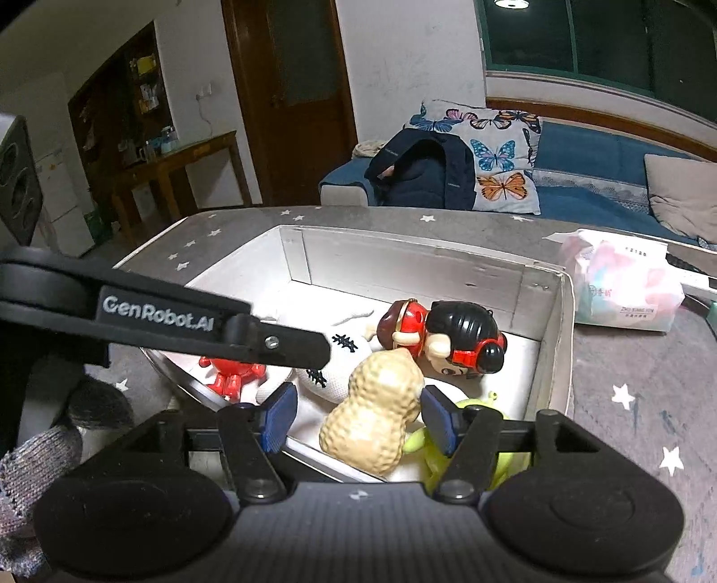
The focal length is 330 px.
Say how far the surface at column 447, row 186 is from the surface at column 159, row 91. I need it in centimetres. 295.3
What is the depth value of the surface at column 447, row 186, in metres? 1.156
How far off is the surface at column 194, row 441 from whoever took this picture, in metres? 0.079
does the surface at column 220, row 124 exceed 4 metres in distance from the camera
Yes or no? No
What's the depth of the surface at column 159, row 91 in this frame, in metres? 2.227
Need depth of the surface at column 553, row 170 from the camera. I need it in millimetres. 1410
